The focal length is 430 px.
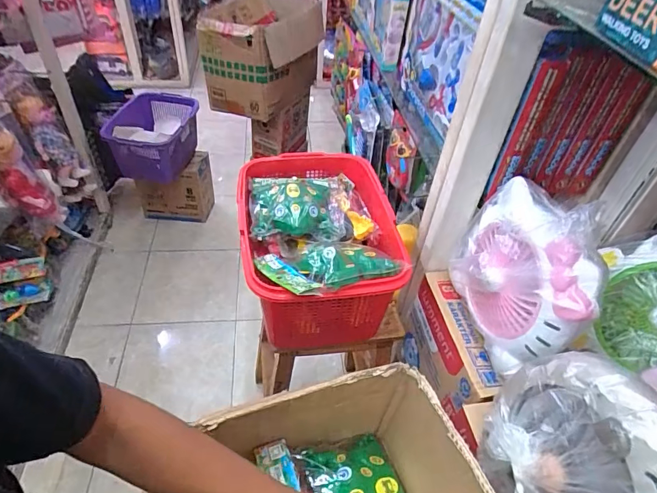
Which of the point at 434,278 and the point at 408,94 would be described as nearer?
the point at 434,278

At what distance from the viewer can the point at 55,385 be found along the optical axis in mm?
292

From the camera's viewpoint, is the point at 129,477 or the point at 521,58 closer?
the point at 129,477

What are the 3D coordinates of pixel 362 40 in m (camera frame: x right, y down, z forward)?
(0.117, -0.717, 1.500)

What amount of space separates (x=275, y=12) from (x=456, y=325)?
1344 millimetres

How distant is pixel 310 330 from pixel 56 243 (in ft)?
4.416

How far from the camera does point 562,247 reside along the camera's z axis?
547mm

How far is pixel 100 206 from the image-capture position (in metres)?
1.836

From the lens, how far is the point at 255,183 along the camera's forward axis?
2.941 feet

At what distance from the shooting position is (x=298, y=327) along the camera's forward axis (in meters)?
0.828

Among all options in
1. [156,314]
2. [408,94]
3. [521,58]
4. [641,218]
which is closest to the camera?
[521,58]

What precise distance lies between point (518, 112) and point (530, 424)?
426 mm

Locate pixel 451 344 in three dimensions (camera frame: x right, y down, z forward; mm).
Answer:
(219, 174, 767)

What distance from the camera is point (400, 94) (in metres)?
1.097

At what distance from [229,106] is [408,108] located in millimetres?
819

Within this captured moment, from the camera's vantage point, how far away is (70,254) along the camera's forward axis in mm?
1678

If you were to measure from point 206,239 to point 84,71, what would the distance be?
2.779 feet

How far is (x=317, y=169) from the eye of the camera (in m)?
0.945

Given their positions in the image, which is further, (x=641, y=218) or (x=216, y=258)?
(x=216, y=258)

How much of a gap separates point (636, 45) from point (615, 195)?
1.445ft

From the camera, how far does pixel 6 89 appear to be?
1415 millimetres

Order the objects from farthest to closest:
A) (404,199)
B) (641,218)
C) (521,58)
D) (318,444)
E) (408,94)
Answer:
(404,199) > (408,94) > (641,218) > (318,444) > (521,58)

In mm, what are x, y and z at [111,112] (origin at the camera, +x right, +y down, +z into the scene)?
(-909, -560, 1775)
